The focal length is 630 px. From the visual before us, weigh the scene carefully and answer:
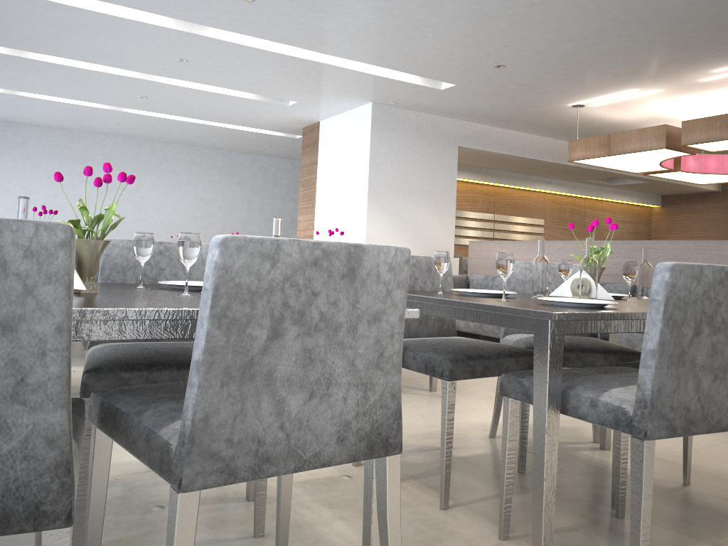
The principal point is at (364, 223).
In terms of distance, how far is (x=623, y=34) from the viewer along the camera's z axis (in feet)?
15.3

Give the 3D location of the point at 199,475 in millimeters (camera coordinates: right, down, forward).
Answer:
(-242, 370, 925)

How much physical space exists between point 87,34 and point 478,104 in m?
3.94

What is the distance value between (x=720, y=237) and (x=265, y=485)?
10817 mm

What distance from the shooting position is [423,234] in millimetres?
7349

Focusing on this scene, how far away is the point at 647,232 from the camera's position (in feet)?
37.9

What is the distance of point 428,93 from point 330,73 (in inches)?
44.5

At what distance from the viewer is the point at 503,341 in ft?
8.66

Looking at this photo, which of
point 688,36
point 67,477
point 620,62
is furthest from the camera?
point 620,62

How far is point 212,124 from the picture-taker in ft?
28.6

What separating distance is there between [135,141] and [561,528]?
9.56 metres

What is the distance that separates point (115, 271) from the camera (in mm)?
1892

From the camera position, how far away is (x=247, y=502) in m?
1.86

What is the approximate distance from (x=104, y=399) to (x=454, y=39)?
432cm

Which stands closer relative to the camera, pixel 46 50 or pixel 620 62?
pixel 620 62

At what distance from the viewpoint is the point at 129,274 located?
1904 mm

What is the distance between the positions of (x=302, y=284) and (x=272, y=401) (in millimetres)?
190

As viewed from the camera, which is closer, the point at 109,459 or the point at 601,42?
the point at 109,459

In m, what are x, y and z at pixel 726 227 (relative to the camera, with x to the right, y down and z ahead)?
(6.01, 0.06, 10.41)

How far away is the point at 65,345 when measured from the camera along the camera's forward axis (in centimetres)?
78

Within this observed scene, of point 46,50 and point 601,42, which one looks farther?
point 46,50

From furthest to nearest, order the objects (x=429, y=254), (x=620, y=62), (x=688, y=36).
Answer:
(x=429, y=254) → (x=620, y=62) → (x=688, y=36)

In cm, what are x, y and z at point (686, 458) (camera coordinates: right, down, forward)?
(113, 82, 220)
